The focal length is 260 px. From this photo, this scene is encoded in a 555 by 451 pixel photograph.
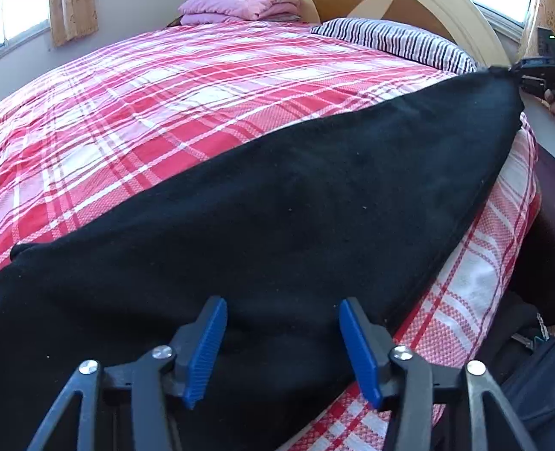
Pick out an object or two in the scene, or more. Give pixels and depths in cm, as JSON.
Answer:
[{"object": "plaid bed sheet", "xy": [127, 115], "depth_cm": 25.8}]

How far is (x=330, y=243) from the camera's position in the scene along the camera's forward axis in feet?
0.473

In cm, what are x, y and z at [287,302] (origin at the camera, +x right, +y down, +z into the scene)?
(0.5, 3.7, 12.1)

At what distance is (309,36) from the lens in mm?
672

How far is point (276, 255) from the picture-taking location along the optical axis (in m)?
0.136

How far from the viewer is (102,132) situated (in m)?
0.234

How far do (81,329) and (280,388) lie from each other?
10.0 centimetres

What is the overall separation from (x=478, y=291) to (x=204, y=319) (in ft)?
0.582

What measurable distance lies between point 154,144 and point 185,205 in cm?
10.9

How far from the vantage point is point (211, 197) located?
14.8 cm

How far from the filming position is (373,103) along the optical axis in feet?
0.891

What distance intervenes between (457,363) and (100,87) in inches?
23.43

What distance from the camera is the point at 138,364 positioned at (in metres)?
0.065

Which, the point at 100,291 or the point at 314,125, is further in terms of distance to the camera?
the point at 314,125

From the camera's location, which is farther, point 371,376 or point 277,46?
point 277,46

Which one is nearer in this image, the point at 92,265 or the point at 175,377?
the point at 175,377

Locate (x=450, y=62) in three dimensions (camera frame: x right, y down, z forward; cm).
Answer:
(50.9, -49.4, 53.6)

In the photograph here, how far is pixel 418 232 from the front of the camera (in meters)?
0.151
